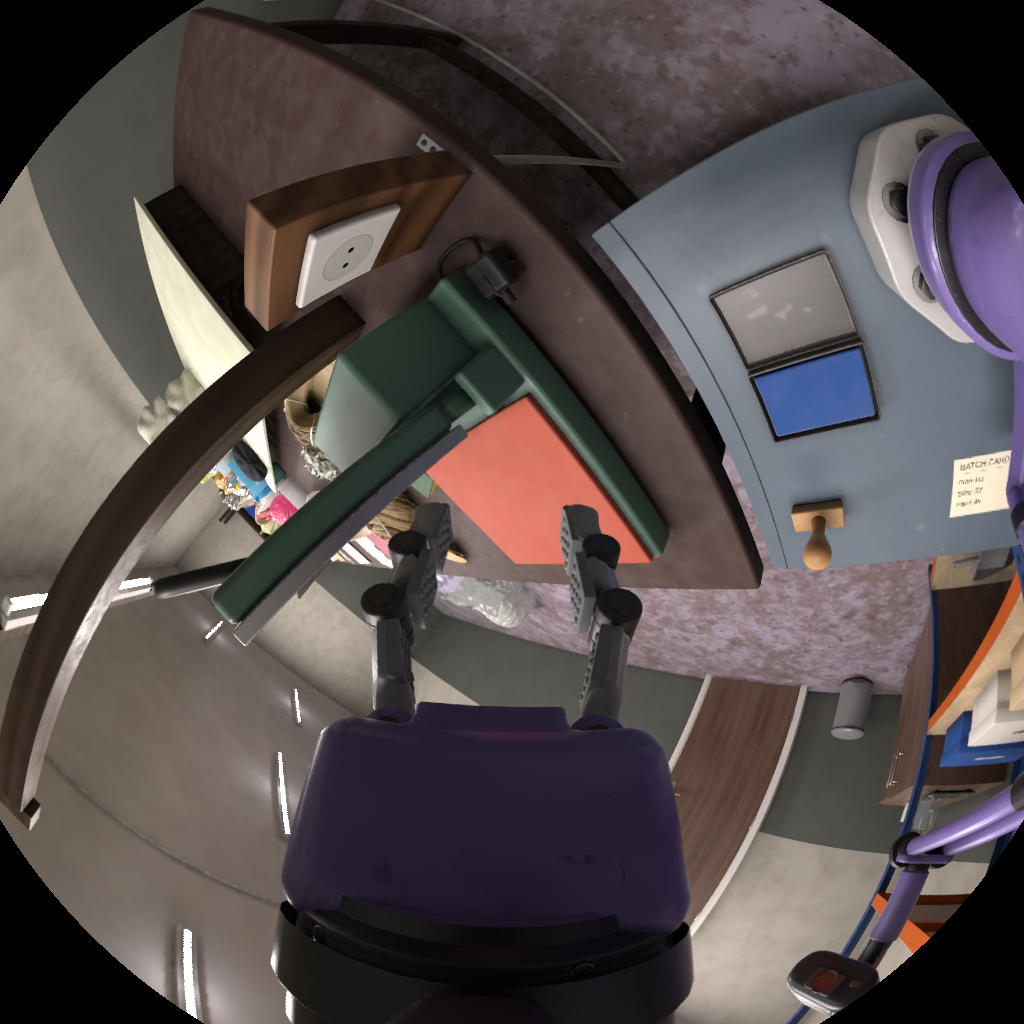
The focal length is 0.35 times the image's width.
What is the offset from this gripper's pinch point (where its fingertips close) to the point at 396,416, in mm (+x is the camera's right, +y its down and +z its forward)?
(-95, -91, 155)

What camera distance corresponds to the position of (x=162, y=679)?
1.70 m

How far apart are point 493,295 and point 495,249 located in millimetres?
45

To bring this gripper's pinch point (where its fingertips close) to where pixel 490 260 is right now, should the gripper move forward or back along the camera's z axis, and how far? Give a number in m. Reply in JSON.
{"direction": "forward", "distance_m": 0.128}

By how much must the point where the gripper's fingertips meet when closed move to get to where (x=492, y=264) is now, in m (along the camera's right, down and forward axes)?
(-0.014, -0.224, 0.130)

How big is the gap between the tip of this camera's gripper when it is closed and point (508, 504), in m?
0.39

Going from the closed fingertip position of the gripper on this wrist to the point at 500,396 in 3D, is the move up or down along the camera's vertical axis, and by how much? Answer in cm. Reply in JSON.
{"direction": "up", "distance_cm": 11.6}

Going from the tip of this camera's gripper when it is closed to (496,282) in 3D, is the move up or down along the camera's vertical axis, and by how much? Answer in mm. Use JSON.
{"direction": "up", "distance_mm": 213}

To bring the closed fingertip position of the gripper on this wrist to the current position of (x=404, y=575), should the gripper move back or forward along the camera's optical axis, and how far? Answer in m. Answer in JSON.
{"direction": "back", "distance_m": 0.028}

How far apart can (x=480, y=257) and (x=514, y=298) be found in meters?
0.05

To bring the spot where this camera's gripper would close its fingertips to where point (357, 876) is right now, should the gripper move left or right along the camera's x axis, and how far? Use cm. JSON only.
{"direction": "left", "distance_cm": 1.9}

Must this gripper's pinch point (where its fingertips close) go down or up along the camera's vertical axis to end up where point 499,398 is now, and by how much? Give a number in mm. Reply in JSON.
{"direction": "up", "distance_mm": 114}

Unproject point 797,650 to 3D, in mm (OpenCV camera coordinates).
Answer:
(1724, 836, 1580)

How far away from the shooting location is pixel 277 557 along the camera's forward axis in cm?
21.2

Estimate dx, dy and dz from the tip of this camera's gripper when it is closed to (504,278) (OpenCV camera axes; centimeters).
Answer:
(-0.4, -21.3, 13.7)

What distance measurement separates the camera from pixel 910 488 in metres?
0.19

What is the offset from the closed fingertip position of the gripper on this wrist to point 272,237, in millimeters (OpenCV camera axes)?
(-141, -176, 7)

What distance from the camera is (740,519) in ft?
1.30

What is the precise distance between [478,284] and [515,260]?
0.04m

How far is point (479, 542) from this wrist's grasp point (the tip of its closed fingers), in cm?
74.2
